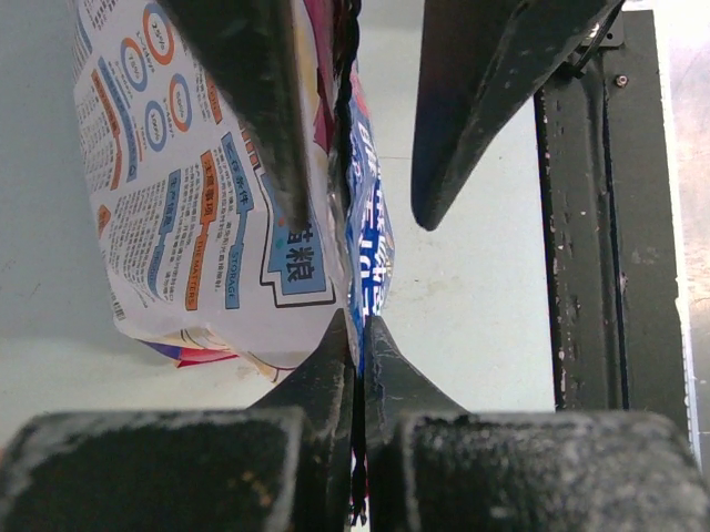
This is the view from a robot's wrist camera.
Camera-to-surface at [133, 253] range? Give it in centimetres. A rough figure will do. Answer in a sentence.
The surface at [133, 253] has a depth from the camera of 24 cm.
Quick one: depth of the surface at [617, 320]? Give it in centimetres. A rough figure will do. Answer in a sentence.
The surface at [617, 320] lies at roughly 42 cm from the camera.
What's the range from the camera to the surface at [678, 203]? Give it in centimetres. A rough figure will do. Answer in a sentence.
The surface at [678, 203] appears at a camera distance of 43 cm.
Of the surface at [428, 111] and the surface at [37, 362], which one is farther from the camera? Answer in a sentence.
Ranking the surface at [37, 362] and the surface at [428, 111] by depth, the farther comes out as the surface at [37, 362].
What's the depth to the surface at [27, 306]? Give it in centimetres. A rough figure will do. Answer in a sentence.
The scene depth at the surface at [27, 306] is 38 cm.
